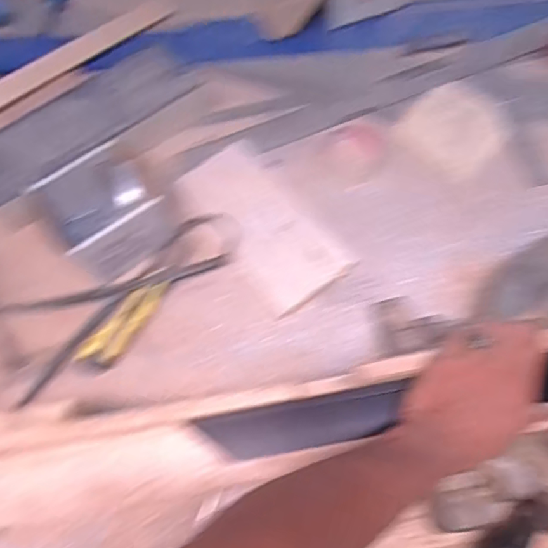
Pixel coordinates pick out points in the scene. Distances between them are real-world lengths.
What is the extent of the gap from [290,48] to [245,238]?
13.58 inches

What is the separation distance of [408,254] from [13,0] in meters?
0.767

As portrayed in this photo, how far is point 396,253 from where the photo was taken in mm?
645

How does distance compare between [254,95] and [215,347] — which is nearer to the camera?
[215,347]

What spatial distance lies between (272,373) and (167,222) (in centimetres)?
23.2

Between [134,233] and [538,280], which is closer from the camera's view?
[538,280]

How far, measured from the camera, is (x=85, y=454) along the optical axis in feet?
1.569

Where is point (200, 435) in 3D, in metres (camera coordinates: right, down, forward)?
(-0.069, 0.151, 0.477)

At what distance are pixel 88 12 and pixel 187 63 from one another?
0.257 m

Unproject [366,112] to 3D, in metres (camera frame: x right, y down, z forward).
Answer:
(0.138, -0.241, 0.759)

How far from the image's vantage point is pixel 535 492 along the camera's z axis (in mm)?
471

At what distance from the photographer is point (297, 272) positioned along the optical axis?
2.102 feet

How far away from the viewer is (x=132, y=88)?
2.376 ft

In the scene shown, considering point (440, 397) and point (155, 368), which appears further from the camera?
point (155, 368)

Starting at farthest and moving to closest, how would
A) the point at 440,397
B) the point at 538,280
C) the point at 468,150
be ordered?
1. the point at 468,150
2. the point at 538,280
3. the point at 440,397

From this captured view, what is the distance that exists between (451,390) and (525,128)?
45.8 centimetres

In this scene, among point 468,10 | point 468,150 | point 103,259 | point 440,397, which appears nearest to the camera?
point 440,397

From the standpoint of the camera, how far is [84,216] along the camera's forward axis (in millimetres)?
688

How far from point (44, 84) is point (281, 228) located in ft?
1.422

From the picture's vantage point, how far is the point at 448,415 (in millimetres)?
433

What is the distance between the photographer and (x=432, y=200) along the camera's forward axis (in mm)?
678

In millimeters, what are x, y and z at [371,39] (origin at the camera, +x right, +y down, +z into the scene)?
(157, -375, 812)

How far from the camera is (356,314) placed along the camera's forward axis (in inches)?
24.58
